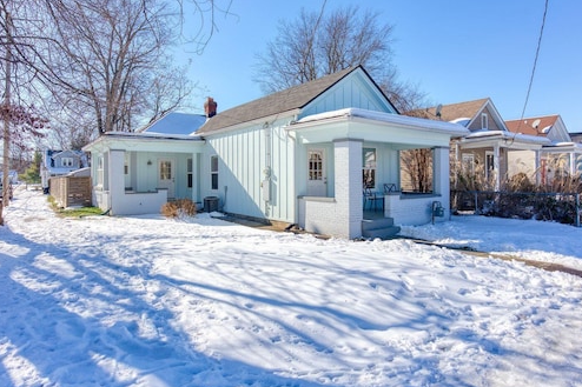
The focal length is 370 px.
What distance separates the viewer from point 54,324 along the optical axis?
4053mm

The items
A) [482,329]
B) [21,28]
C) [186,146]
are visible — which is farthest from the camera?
[186,146]

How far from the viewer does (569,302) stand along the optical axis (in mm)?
5323

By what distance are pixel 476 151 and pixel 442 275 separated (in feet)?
59.7

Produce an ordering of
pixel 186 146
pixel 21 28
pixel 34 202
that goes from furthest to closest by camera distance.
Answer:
pixel 34 202
pixel 186 146
pixel 21 28

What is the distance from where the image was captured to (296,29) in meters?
30.6

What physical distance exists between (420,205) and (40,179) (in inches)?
2597

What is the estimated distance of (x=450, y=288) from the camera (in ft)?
17.9

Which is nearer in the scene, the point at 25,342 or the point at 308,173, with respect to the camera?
the point at 25,342

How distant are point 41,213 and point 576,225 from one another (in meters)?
20.4

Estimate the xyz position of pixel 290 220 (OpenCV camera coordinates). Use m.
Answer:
(-0.03, 0.81, 11.42)

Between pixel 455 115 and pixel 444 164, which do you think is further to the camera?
pixel 455 115

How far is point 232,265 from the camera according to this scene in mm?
6124

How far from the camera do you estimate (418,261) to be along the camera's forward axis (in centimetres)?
675

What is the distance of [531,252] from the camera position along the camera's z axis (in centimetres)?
830

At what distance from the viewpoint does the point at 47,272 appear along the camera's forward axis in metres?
5.95

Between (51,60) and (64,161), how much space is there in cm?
4829

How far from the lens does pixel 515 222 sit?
39.3 feet

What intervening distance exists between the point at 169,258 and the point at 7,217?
12.2 meters

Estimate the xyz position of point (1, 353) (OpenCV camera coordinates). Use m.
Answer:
(-2.68, 1.48, 3.41)

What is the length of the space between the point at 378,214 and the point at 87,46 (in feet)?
29.3

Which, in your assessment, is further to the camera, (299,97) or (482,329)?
(299,97)

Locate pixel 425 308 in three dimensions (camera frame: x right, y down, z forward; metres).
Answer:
(1.69, 1.44, 4.79)
